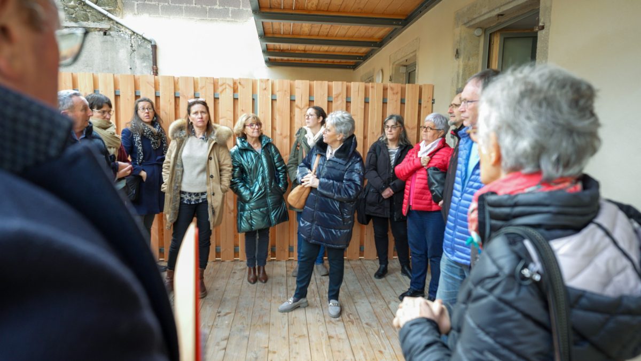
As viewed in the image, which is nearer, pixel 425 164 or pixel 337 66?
pixel 425 164

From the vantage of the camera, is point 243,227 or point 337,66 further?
point 337,66

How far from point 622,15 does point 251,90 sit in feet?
11.4

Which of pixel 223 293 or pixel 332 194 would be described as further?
pixel 223 293

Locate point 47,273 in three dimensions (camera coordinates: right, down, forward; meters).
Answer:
(-0.26, 0.09, 0.36)

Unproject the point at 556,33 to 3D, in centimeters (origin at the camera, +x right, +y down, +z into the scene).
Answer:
(189, -118, 297)

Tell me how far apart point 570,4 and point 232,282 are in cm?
399

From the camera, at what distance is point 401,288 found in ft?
13.2

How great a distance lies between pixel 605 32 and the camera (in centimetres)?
249

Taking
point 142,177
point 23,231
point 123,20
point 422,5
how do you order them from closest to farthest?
point 23,231
point 142,177
point 422,5
point 123,20

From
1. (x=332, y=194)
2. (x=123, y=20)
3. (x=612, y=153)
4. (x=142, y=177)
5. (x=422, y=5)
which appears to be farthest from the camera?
(x=123, y=20)

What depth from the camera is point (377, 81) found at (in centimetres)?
782

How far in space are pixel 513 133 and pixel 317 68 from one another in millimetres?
9637

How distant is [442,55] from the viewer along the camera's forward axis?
491 cm

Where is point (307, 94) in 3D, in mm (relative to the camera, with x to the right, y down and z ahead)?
(-154, -1052, 4559)

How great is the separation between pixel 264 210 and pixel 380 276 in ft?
5.11

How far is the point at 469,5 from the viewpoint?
4.16 metres

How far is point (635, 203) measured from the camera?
2.30m

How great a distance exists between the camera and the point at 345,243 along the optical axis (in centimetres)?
328

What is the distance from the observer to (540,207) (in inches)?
37.4

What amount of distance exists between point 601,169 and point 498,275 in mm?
2292

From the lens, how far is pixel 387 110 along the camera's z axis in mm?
4676

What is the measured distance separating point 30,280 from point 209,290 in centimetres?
380
